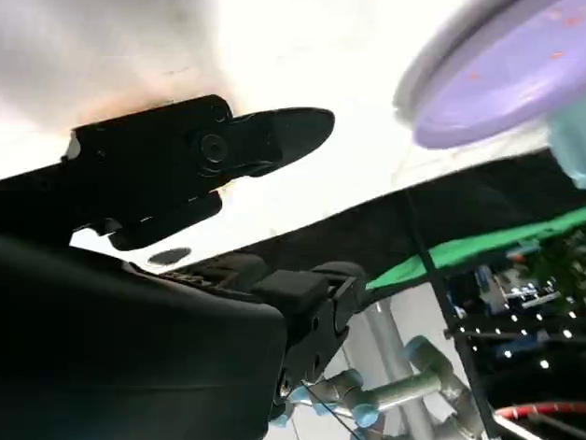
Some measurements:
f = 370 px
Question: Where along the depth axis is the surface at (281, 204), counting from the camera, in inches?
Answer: About 17.9 inches.

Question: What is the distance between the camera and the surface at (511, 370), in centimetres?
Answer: Roughly 471.4 centimetres from the viewpoint.

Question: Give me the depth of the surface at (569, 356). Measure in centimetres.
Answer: Around 430.7 centimetres.

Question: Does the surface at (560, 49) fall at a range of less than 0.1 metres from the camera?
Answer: Nope.

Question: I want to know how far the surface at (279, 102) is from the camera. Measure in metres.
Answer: Roughly 0.253 metres.

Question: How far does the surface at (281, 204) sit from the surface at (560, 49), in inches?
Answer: About 12.0 inches, straight-line.

